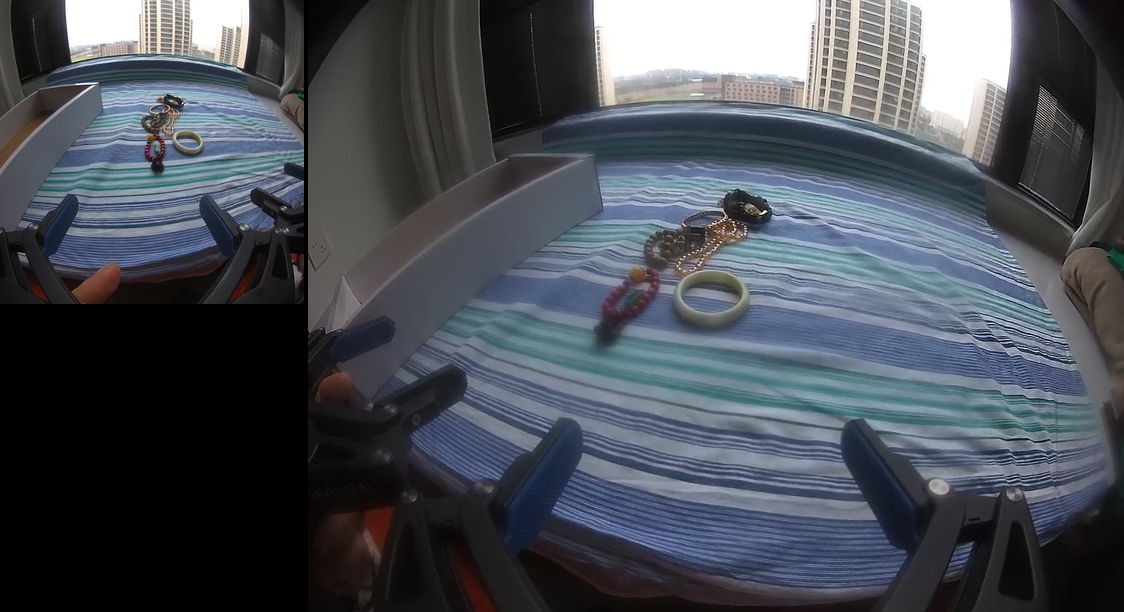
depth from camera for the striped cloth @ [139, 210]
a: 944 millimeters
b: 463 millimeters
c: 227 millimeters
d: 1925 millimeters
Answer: c
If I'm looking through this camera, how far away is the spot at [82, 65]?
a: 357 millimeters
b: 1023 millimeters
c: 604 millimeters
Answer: c
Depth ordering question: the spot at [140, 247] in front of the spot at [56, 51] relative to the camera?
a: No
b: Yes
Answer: b
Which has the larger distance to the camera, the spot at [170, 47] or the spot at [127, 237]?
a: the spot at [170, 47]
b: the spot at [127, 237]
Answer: a
